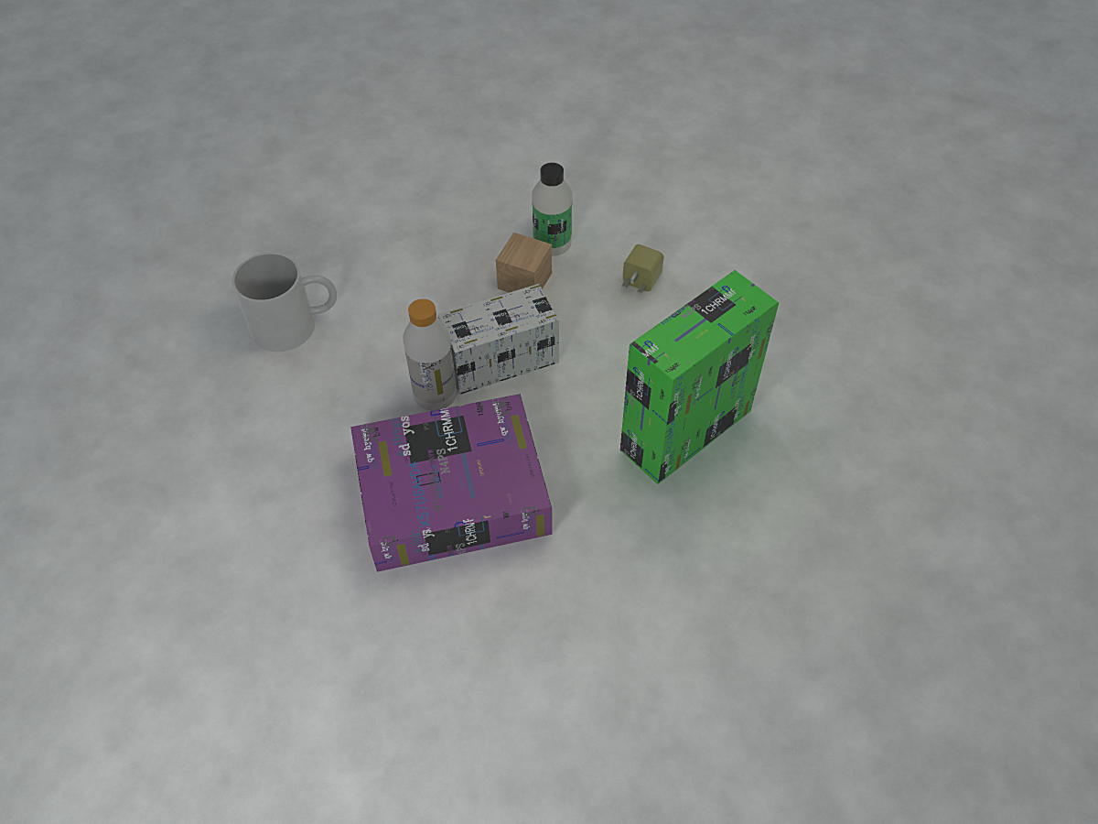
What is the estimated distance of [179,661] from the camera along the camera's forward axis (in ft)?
3.45

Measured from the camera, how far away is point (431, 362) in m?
1.16

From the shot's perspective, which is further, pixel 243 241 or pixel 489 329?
pixel 243 241

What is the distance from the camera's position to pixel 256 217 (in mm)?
1430

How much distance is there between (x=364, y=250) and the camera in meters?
1.39

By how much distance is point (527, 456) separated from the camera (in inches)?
44.23

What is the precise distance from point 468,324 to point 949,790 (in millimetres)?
700

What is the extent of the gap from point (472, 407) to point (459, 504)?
12.7cm

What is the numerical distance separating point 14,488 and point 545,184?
28.50 inches

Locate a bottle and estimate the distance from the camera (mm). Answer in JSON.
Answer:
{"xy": [429, 357], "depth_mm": 1152}

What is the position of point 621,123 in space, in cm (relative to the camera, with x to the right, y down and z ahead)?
(10.9, -43.4, 154.3)

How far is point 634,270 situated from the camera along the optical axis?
4.340 feet

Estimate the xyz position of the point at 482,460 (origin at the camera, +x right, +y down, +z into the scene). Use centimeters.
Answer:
(-7.2, 5.3, 112.0)

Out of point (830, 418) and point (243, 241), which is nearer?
point (830, 418)

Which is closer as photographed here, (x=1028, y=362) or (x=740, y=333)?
(x=740, y=333)

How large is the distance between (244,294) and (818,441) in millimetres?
719

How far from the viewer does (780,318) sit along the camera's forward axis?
4.316 feet

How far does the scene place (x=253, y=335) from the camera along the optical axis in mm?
1280
